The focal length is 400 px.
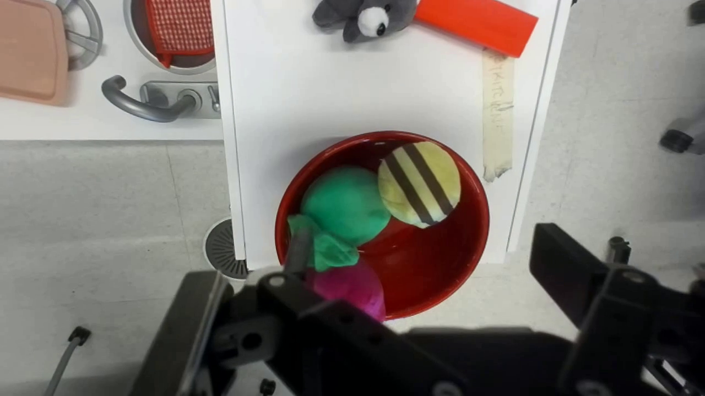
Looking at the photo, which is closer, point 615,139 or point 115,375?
point 615,139

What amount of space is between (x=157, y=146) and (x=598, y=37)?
1.263 metres

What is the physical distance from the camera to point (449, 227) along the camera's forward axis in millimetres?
334

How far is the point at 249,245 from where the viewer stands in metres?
0.349

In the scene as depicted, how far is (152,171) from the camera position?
1.136 meters

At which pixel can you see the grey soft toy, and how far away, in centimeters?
(363,17), 25.2 centimeters

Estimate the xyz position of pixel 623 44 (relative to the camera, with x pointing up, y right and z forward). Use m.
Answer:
(0.435, 0.771, 1.147)

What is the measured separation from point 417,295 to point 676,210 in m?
1.485

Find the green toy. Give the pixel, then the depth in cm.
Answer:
[347,205], 27.5 cm

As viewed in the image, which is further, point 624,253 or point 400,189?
point 624,253

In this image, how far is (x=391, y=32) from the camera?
0.965ft

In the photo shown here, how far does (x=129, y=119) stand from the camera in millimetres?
655

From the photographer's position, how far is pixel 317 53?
0.294m

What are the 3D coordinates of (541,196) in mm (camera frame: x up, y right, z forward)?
(6, 621, 1319)

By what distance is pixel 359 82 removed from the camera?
0.305 meters

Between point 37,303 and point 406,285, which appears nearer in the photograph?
point 406,285

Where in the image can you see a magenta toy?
(358, 286)

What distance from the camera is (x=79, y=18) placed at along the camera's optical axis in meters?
0.590

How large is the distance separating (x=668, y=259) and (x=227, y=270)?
5.035ft

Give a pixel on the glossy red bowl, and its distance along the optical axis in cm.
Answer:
(429,269), 34.4 cm

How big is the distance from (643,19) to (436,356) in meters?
1.414
